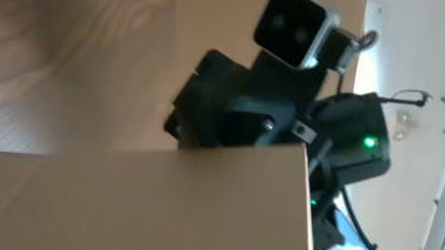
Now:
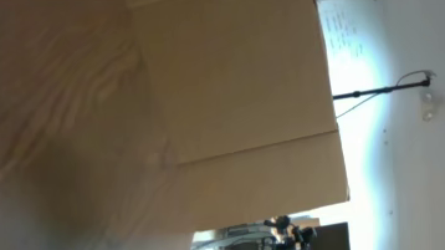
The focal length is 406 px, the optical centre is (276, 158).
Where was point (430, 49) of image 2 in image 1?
[420, 73]
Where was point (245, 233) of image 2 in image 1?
hidden
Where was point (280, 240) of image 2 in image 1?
hidden
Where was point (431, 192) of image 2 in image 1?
[385, 208]
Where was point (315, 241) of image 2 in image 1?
hidden
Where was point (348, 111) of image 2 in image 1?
hidden
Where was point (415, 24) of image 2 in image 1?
[413, 45]
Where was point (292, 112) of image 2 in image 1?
hidden
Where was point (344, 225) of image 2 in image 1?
hidden
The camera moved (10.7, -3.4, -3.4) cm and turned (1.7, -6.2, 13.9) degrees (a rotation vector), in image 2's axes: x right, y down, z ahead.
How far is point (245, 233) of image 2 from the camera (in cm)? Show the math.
Same point in image 1: hidden, so can't triangulate
Estimated depth ≈ 273.8 cm
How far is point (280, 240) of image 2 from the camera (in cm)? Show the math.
Same point in image 1: hidden, so can't triangulate
Estimated depth ≈ 268.2 cm
